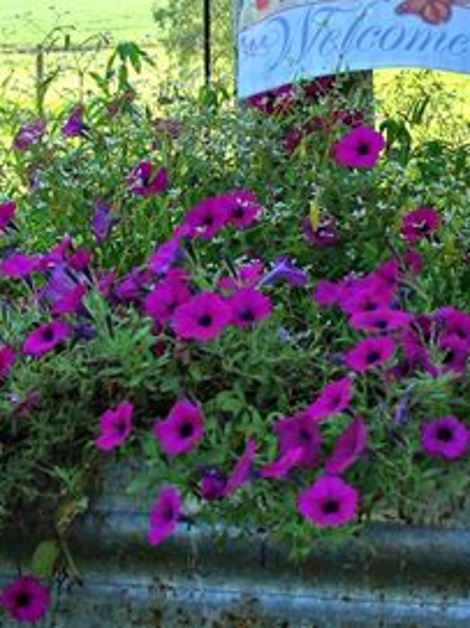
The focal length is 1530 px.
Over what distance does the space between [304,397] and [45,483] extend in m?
0.34

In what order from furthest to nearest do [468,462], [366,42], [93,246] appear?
[366,42], [93,246], [468,462]

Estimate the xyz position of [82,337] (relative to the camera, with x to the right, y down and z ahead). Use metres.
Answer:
(-0.19, 0.03, 1.94)

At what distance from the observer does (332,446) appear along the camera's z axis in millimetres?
1781

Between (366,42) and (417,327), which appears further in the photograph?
(366,42)

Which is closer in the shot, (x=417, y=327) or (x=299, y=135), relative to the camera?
(x=417, y=327)

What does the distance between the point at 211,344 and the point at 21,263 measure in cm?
34

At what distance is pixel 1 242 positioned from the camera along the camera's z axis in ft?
7.88

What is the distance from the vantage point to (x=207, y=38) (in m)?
3.48

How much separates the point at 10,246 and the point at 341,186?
52 centimetres

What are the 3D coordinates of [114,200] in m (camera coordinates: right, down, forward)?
(-0.19, -0.18, 2.43)

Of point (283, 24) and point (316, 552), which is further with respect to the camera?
point (283, 24)

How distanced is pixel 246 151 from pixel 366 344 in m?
0.79

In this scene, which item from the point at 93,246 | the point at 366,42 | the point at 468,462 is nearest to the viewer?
the point at 468,462

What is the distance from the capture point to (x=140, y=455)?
72.4 inches

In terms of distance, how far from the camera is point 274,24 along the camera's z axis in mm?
3416

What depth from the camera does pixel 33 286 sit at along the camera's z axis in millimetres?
2144

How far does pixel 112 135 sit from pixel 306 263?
18.0 inches

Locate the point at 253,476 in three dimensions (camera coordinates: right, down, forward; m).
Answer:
(0.02, 0.18, 1.76)

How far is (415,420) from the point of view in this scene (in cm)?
179

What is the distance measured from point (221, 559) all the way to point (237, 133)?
37.0 inches

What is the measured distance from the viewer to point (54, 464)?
187 centimetres

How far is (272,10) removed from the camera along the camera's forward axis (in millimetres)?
3436
